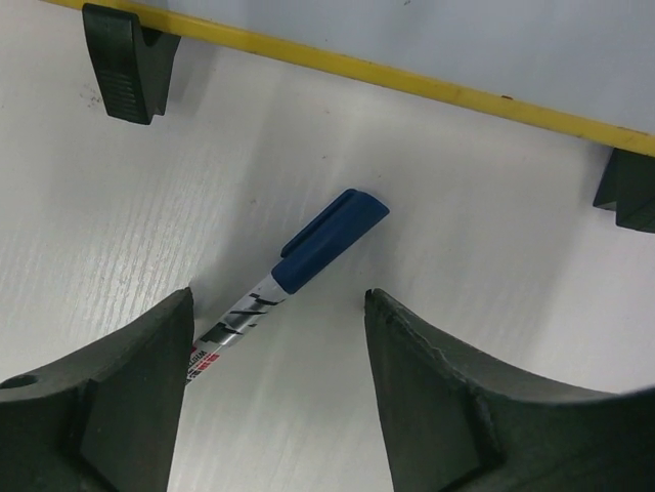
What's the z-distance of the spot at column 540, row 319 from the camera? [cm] ~16.0 cm
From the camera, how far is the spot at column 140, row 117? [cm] ~11.8 cm
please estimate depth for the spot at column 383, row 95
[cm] ~14.5 cm
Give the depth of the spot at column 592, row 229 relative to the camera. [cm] ~15.7 cm
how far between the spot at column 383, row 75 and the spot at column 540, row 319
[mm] ~101 mm
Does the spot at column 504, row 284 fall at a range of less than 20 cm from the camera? yes
